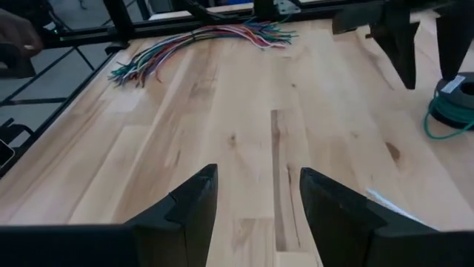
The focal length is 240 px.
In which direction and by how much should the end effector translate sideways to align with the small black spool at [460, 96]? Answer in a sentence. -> To be in line with the small black spool at [460, 96], the fingertips should slide 238 mm to the right.
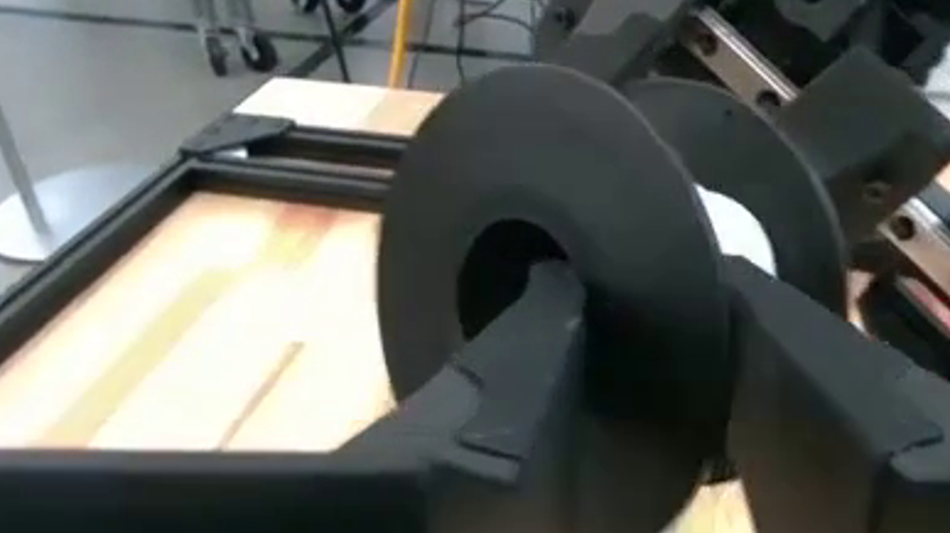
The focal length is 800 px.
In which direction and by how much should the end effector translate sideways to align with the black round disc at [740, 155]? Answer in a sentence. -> To be in line with the black round disc at [740, 155], the fingertips should slide 16 mm to the right.
